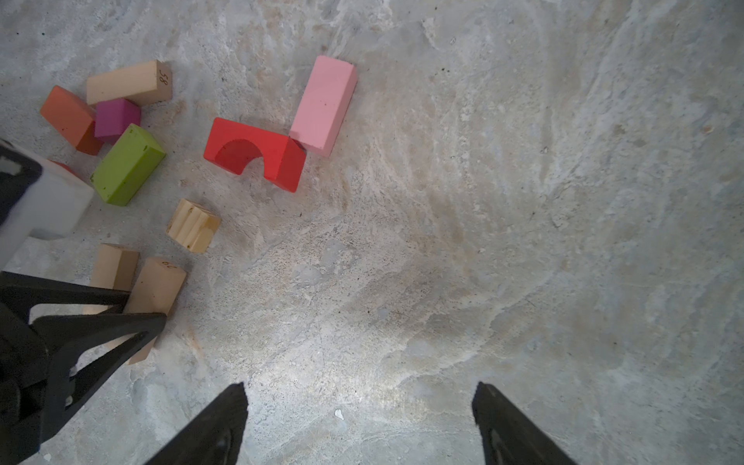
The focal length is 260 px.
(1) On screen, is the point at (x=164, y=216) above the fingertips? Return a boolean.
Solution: True.
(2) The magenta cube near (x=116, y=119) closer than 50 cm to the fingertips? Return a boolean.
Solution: true
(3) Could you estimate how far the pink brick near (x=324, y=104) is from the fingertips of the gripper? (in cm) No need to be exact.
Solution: It's 17 cm.
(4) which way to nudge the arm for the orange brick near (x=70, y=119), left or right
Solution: It's left for the orange brick near (x=70, y=119).
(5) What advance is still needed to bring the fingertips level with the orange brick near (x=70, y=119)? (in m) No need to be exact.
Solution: I'd say 0.20 m.
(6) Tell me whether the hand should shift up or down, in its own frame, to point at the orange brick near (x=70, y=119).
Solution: It's up.
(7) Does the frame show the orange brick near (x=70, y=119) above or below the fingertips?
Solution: In the frame, the orange brick near (x=70, y=119) is above the fingertips.
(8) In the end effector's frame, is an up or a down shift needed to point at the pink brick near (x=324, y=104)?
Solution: Shift up.
